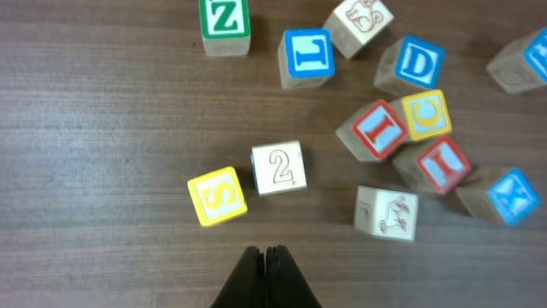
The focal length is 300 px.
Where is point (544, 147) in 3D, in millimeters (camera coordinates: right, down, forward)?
(217, -5, 244)

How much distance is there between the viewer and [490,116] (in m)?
0.240

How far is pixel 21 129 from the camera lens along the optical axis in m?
0.200

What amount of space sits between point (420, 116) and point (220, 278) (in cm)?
17.4

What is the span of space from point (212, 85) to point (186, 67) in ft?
0.073

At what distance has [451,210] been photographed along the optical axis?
0.763 ft

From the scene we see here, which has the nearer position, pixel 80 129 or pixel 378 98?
pixel 80 129

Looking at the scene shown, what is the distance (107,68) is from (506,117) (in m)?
0.304

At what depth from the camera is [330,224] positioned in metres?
0.221

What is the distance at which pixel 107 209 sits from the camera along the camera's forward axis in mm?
204

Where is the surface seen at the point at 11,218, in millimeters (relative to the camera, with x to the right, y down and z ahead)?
(-174, 43, 196)

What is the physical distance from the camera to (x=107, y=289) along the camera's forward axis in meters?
0.201

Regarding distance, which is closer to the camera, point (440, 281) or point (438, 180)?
point (438, 180)

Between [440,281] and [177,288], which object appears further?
[440,281]

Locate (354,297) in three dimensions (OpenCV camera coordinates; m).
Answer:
(0.059, 0.104, 0.221)

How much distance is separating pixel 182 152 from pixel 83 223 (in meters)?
0.081

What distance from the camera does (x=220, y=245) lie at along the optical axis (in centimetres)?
21.1

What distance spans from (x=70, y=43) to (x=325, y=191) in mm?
207

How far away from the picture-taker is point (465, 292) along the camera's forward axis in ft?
0.757

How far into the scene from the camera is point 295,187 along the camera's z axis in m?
0.189

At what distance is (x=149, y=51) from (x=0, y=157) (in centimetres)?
12.2
